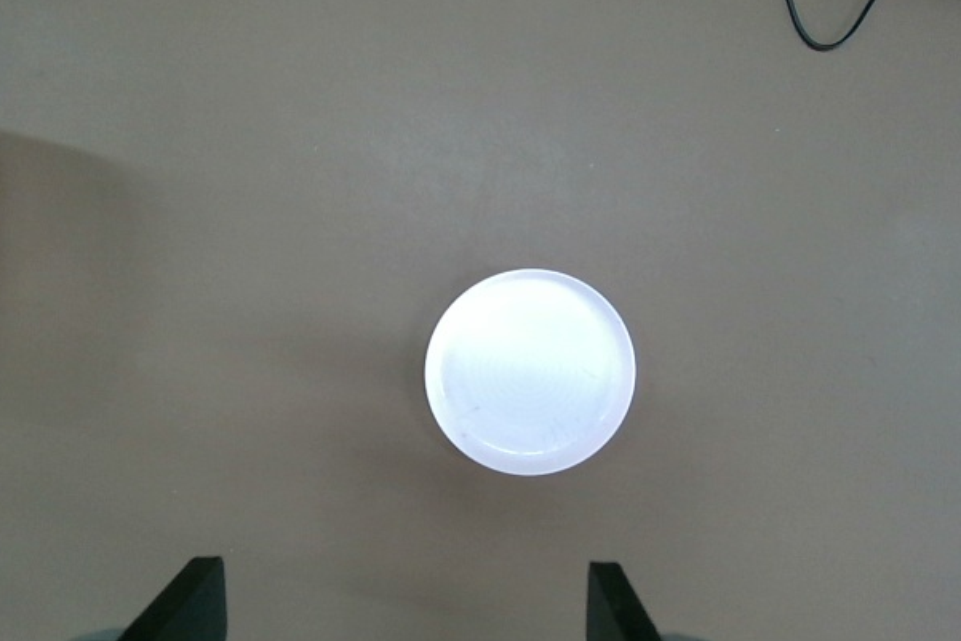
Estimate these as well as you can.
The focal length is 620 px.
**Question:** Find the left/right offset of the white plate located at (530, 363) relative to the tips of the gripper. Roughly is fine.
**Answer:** Just about 8 cm right.

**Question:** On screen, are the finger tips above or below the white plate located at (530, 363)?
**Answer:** In the photo, the finger tips are below the white plate located at (530, 363).

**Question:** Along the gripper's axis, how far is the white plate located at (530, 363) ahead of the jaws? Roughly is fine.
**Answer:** Around 40 cm to go.

